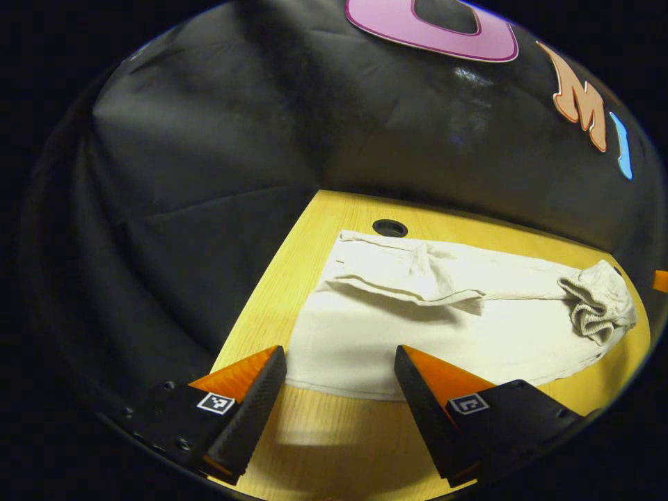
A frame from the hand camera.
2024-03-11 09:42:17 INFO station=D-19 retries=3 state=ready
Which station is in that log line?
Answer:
D-19
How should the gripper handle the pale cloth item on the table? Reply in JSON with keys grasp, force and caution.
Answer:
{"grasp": "pinch a raised fold or a free edge", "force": "light but firm enough not to slip", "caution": "lift slowly so the fabric doesn't snag or bunch up"}
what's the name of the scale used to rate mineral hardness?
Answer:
Mohs scale
Of the spot near (379,261) and pixel (437,188), which one is farther from the camera?
Answer:
pixel (437,188)
Could you estimate how far pixel (506,189) is from the camera, in centimetres? Roughly is fine.
Answer:
31
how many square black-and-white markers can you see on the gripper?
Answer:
Two
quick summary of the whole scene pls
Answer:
A cream-coloured garment lies partly folded on a light wood tabletop, with one end bunched up. Black fabric hangs behind and to the left of the table, with colourful letters on it near the top. Two black and orange gripper fingers reach in from the bottom.
